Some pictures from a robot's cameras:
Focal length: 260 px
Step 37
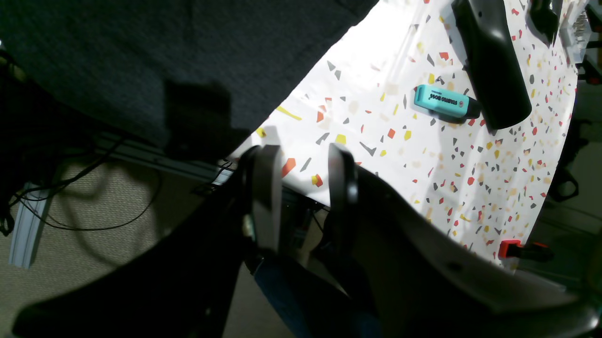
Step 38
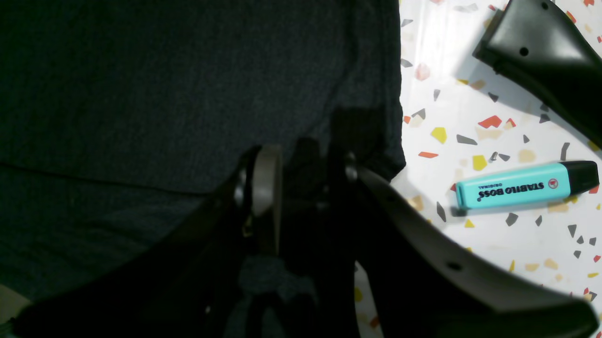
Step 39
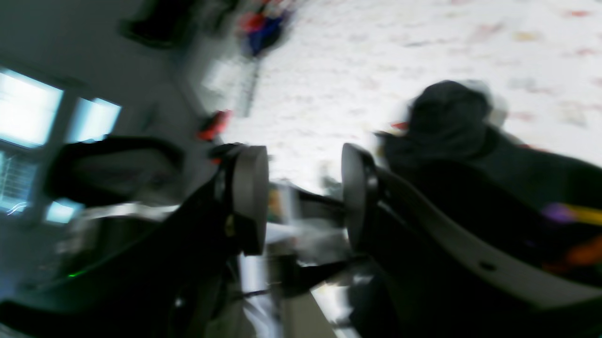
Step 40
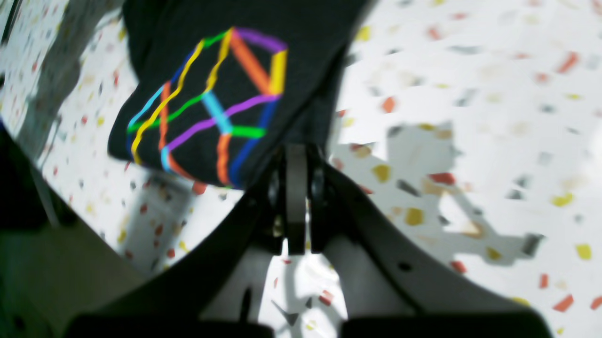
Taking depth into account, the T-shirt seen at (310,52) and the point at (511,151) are 15 cm apart.
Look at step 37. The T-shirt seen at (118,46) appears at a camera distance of 16 cm.
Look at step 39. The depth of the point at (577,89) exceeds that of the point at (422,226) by 11 cm.
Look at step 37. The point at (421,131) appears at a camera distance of 30 cm.
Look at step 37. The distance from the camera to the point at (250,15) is 20 cm.
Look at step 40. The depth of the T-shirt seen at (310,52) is 20 cm.
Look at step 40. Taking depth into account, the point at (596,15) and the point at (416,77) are 11 cm apart.
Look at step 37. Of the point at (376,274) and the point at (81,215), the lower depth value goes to the point at (376,274).
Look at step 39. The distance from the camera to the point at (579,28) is 19 cm.
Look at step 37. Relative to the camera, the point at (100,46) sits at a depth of 16 cm.
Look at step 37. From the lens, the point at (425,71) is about 28 cm away.
